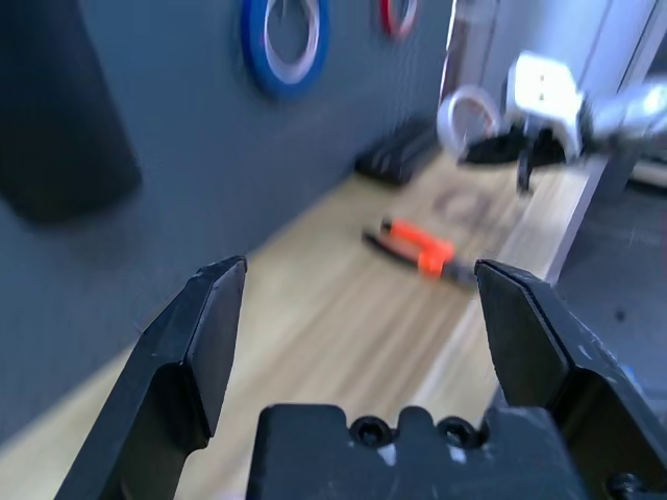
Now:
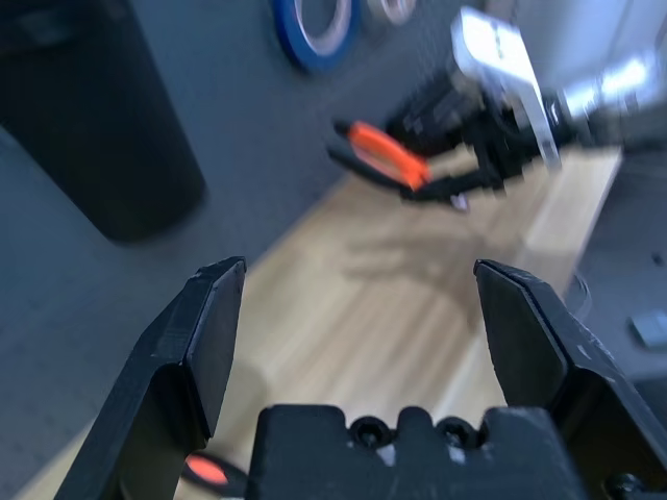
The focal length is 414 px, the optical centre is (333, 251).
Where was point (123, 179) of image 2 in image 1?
[40, 152]
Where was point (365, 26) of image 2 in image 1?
[334, 62]
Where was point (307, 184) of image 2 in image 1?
[269, 209]
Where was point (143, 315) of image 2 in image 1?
[73, 327]
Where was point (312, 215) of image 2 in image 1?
[272, 241]
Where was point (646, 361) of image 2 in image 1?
hidden
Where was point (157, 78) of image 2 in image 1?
[90, 54]
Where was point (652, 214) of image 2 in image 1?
[614, 271]
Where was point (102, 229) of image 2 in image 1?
[17, 211]
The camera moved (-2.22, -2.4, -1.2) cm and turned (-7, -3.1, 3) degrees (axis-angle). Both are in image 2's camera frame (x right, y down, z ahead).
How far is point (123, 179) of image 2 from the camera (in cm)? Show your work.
Match in image 1: (40, 152)
Lens distortion: small
Without the rotation = (40, 152) rotated by (7, 3.1, -3) degrees = (57, 117)
Shift in x = 57 - 123 = -66 px
Pixels from centre = 57 - 333 = -276 px
Depth = (focal length × move right - pixels from centre × move ahead) / shift = (414 × (-2.22) - (-276) × (-1.2)) / (-66) = (-919.08 - 331.2) / (-66) = -1250.28 / (-66) = 18.9 cm
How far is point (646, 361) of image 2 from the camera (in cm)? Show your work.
Match in image 1: hidden, so can't triangulate
Depth ≈ 93.5 cm
